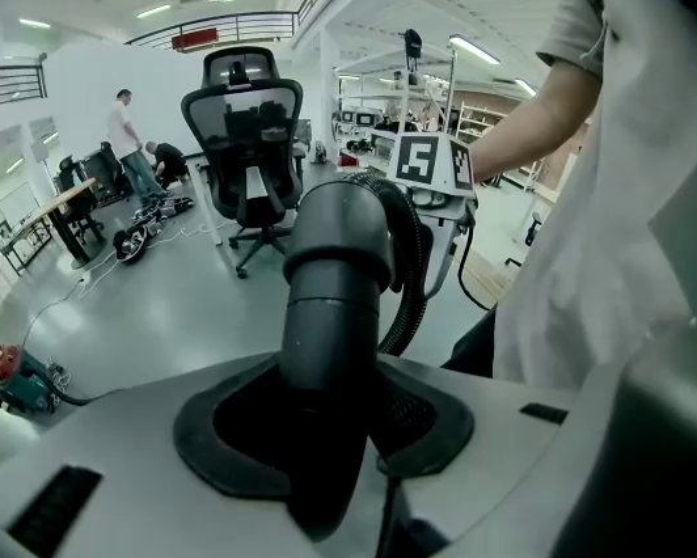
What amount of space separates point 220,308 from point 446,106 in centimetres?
269.0

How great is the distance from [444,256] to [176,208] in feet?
9.06

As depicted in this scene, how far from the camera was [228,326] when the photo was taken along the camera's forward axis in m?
0.99

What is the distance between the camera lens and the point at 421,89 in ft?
4.33

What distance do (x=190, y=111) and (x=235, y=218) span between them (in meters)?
0.56

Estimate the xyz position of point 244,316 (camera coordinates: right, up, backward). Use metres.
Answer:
(-0.596, -0.229, -1.052)

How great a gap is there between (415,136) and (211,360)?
117.5cm

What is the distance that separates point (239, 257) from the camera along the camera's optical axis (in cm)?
137.8

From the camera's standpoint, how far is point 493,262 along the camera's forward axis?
201.6cm

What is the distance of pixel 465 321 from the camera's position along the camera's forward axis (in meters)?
1.16

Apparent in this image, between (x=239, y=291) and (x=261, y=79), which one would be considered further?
(x=239, y=291)

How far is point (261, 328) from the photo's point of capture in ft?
3.35

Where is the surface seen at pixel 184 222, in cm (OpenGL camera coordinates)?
(-179.4, 59.7, -167.6)

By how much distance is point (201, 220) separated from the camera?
1712 mm

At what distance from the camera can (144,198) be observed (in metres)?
1.90

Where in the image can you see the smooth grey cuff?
[333, 267]

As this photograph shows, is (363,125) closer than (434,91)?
No

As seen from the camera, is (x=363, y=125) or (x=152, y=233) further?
(x=363, y=125)
